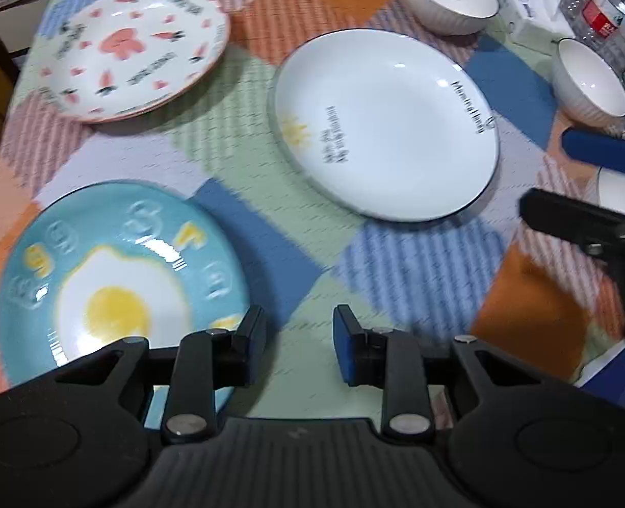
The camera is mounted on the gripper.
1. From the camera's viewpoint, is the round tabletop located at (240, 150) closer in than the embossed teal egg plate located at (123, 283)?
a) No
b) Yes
a) No
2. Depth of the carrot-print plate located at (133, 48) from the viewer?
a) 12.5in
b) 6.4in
a) 12.5in
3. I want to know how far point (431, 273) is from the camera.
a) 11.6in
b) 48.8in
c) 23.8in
a) 11.6in
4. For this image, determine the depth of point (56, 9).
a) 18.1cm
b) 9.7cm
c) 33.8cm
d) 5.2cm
c) 33.8cm
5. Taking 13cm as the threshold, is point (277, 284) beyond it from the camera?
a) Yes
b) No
a) Yes
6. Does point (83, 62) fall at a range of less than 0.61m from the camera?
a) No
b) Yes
b) Yes
